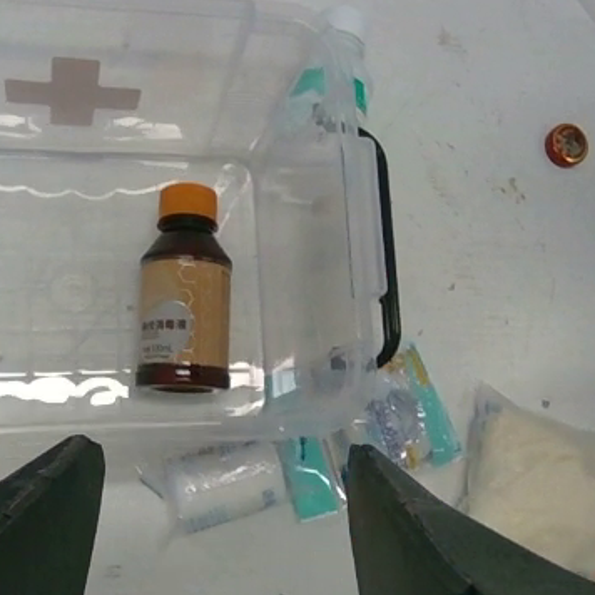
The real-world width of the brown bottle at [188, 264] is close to 42 mm.
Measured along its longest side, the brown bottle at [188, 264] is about 103 mm.
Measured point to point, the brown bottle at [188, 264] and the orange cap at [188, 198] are 38 mm apart.
